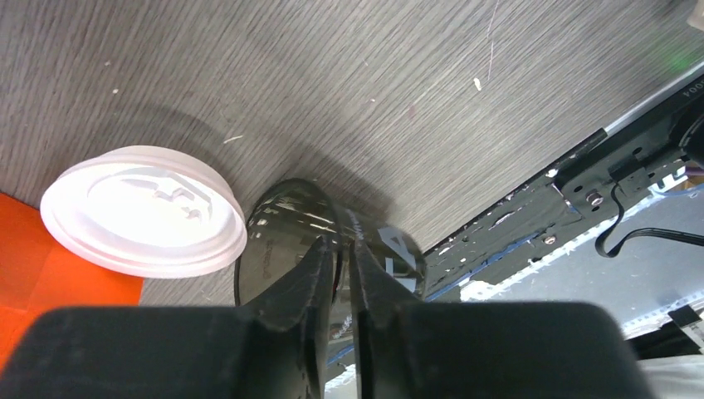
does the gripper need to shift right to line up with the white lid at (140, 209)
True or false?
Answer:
False.
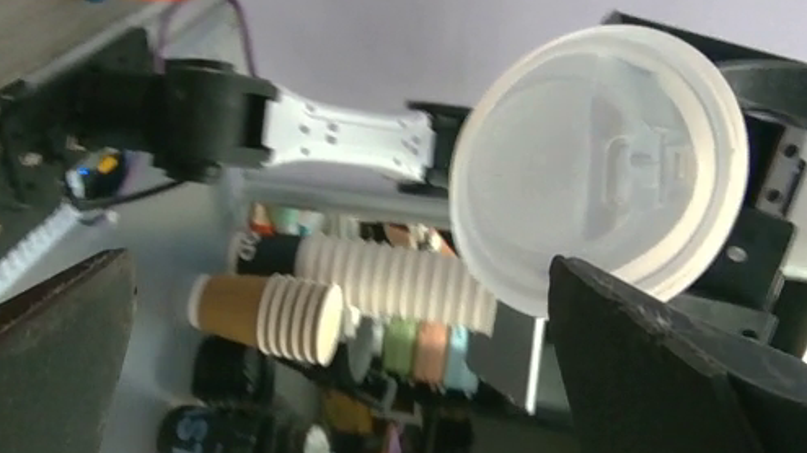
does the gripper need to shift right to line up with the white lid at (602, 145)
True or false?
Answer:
True.
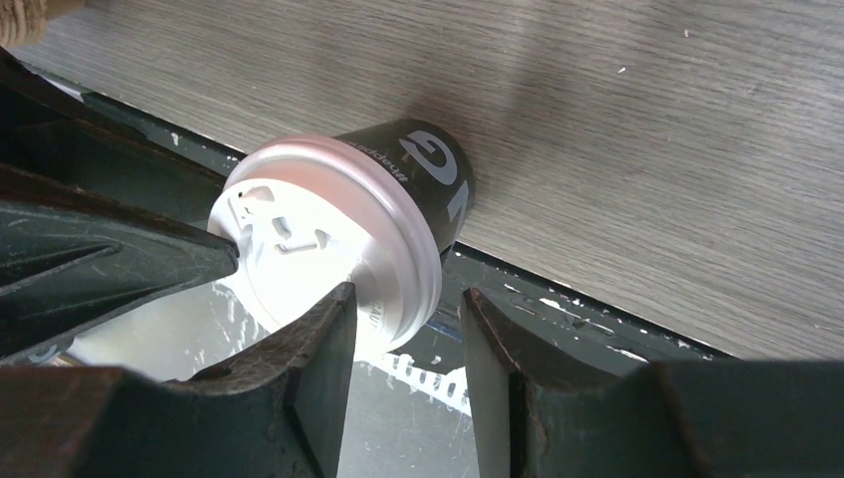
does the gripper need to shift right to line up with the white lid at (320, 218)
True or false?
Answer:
False.
